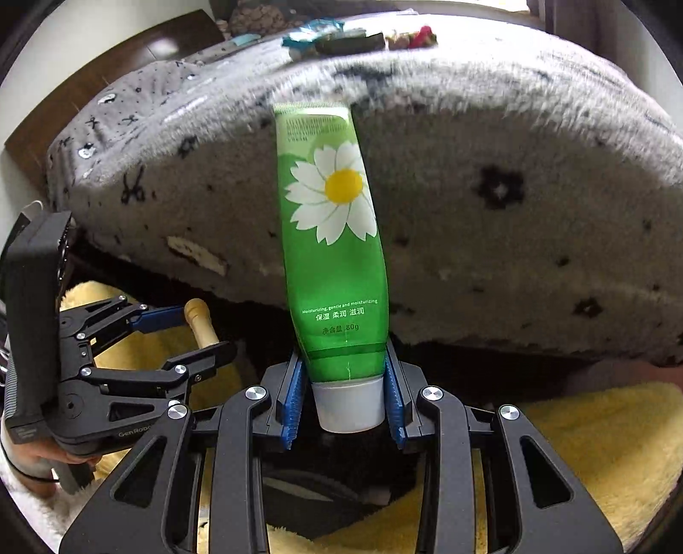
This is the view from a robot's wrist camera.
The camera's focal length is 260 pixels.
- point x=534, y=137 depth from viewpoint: 4 inches
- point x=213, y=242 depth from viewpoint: 9 inches
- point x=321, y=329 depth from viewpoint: 4 inches
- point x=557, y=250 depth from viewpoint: 4 inches
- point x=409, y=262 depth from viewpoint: 7 inches
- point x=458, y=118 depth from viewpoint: 4 inches
